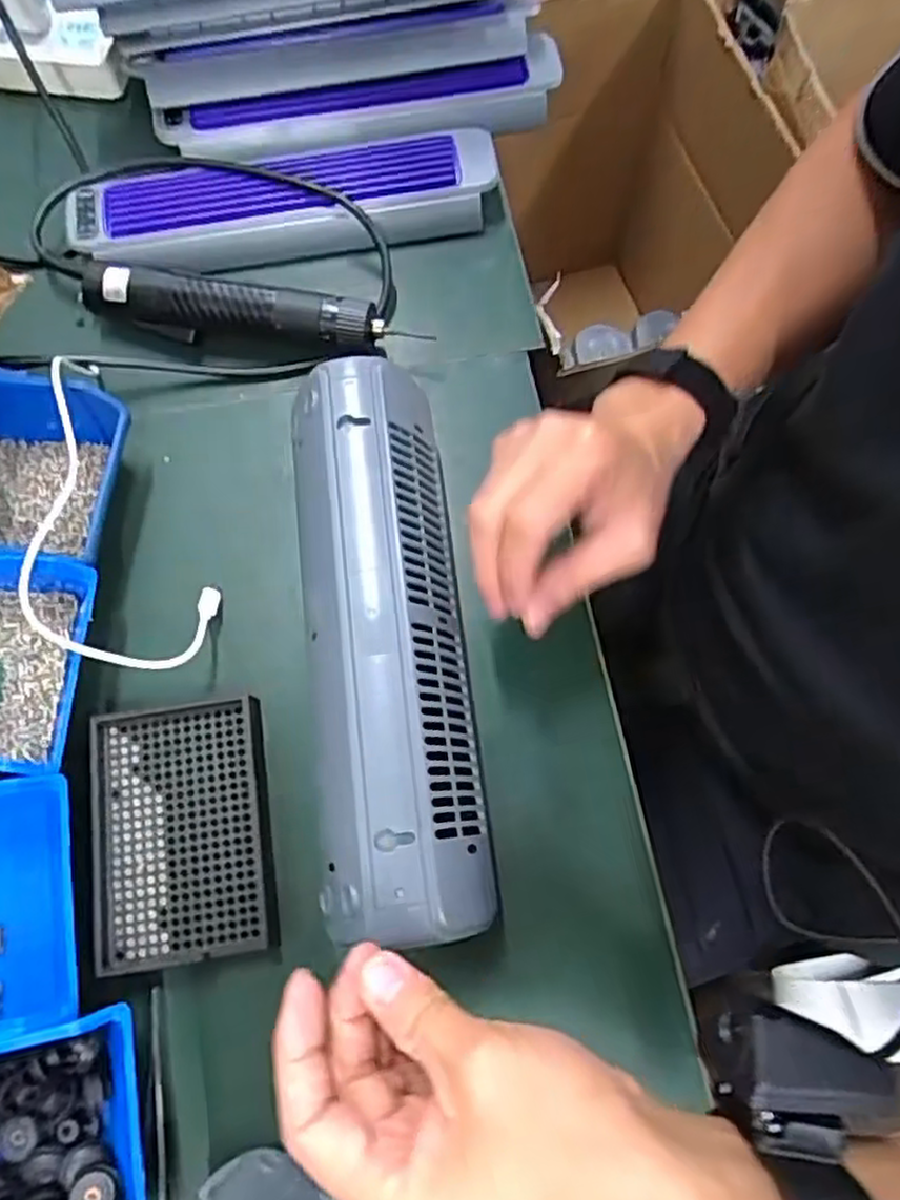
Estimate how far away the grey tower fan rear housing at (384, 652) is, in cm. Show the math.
Opposite edges: (377, 357), (410, 947)
True size across the line of sight: about 32.3 cm
Size in the image = sqrt((410 - 377)^2 + (947 - 357)^2) = 591 px
Focal length: about 760 px
Distance from the camera = focal length * true size / size in the image = 760 * 32.3 / 591 = 41.5 cm
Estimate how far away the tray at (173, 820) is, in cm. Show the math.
Opposite edges: (182, 705), (180, 966)
True size across the line of sight: about 14.3 cm
Size in the image = sqrt((182 - 180)^2 + (966 - 705)^2) = 261 px
Distance from the camera = focal length * true size / size in the image = 760 * 14.3 / 261 = 41.6 cm
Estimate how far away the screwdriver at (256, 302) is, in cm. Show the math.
Opposite edges: (82, 293), (435, 339)
True size across the line of sight: about 23.6 cm
Size in the image = sqrt((435 - 82)^2 + (339 - 293)^2) = 356 px
Distance from the camera = focal length * true size / size in the image = 760 * 23.6 / 356 = 50.4 cm
